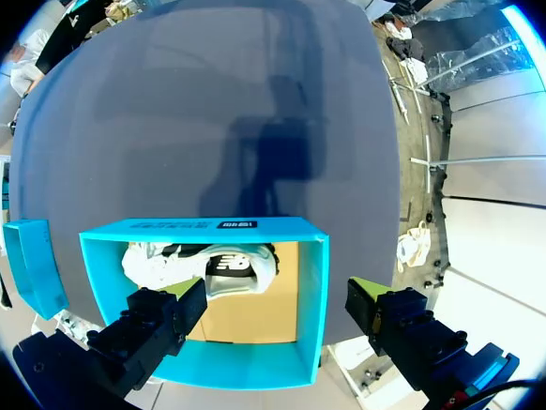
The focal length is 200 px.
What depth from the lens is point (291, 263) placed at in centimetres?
36.5

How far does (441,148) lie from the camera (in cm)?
122.4

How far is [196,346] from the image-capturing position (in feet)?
1.123

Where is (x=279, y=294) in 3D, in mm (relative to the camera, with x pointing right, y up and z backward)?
(11, -178, -369)

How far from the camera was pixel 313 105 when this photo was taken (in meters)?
0.348

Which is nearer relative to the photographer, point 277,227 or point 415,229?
point 277,227

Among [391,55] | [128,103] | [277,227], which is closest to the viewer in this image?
[277,227]

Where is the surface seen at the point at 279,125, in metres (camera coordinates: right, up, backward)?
(0.011, 0.147, -0.346)

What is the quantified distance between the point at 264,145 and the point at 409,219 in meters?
1.372

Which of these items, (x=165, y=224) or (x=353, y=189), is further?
(x=353, y=189)

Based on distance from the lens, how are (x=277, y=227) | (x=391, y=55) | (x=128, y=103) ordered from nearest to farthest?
(x=277, y=227)
(x=128, y=103)
(x=391, y=55)

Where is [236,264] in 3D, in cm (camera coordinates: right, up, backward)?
(-6.0, -9.7, -31.3)

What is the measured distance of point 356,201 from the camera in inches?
14.57

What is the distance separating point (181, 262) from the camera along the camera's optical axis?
259 millimetres

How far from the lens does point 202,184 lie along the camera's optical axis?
34.4cm

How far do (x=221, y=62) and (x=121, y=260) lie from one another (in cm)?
45.4

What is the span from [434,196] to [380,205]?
140.9cm

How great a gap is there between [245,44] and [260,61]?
0.063 meters

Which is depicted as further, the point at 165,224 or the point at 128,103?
the point at 128,103

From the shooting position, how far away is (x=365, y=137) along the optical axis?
361 millimetres

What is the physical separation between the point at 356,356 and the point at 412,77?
86.38 inches

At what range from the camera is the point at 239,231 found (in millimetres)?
245

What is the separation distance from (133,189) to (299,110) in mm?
367
